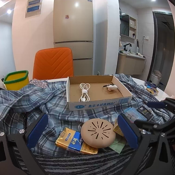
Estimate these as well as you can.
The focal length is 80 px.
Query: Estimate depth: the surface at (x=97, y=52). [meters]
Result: 1.516
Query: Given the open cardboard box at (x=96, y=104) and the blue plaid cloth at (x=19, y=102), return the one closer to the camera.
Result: blue plaid cloth
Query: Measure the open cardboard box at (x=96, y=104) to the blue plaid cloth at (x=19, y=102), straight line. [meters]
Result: 0.233
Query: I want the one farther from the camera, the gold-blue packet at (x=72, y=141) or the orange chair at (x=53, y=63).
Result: orange chair
